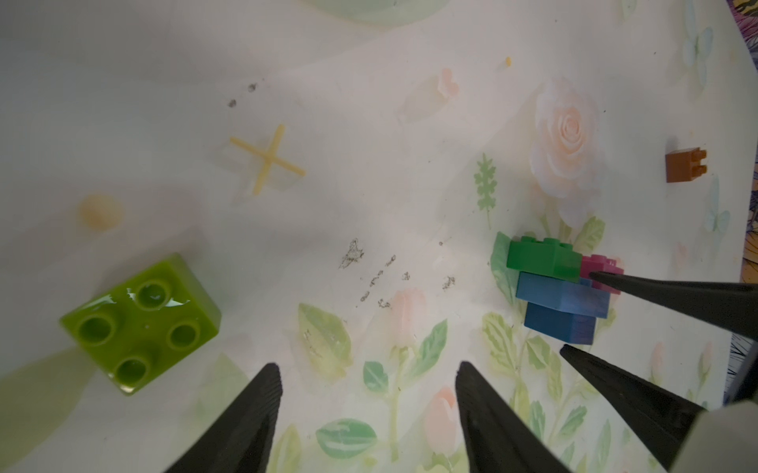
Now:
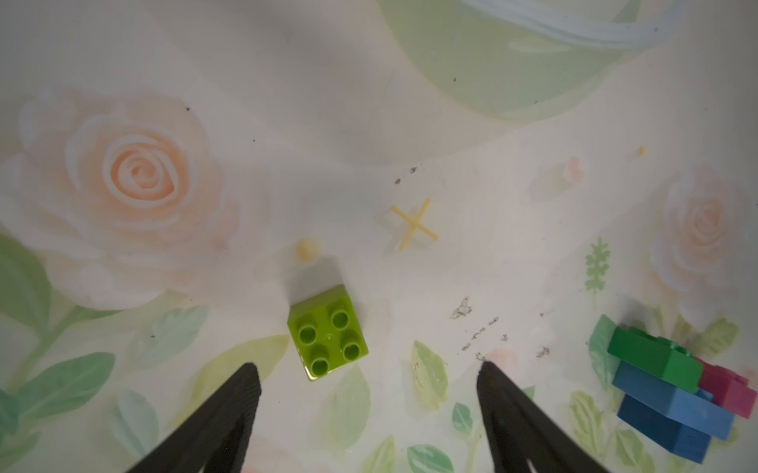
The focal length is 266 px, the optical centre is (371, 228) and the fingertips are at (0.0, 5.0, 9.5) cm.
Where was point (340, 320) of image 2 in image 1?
[153, 296]
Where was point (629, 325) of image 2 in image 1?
[521, 236]
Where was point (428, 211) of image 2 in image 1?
[284, 140]
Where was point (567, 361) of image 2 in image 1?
[473, 285]
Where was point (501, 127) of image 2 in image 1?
[360, 33]
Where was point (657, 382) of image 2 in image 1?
[548, 281]
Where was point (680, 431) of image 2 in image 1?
[572, 320]
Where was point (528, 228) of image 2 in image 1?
[410, 150]
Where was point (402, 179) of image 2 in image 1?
[238, 101]
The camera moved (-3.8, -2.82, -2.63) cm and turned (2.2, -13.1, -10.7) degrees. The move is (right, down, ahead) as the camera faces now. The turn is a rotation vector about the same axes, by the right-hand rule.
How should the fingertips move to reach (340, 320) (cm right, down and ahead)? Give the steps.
Match in image 1: (153, 296)
Lens distortion: small
With the camera's turn undone = (153, 296) rotated by (-2.2, 13.1, 10.7) degrees = (231, 265)
Shift in x = 231 - 340 = -109 px
Pixels from centre = 231 - 371 = -140 px
Depth = (focal length * move right - pixels from centre * move ahead) / shift = (266 * (-3.8) - (-140) * (-2.63)) / (-109) = (-1010.8 - 368.2) / (-109) = -1379 / (-109) = 12.7 cm
Right of the camera ~ -1.4 cm
Down from the camera ~ 4.1 cm
Offset = (right, down, depth) - fingertips = (-1.4, 4.1, 12.7) - (0.0, 5.0, 9.5) = (-1.4, -0.9, 3.2) cm
Between the fingers? no
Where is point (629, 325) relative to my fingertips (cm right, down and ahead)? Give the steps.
Match in image 1: (521, 236)
Lens distortion: small, but non-square pixels can throw off triangulation
Depth ~ 19.9 cm
Right of the camera ~ 19.5 cm
Down from the camera ~ 6.8 cm
Offset = (right, down, depth) - fingertips = (19.5, 6.8, 19.9) - (0.0, 5.0, 9.5) = (19.5, 1.8, 10.4) cm
Between the fingers? no
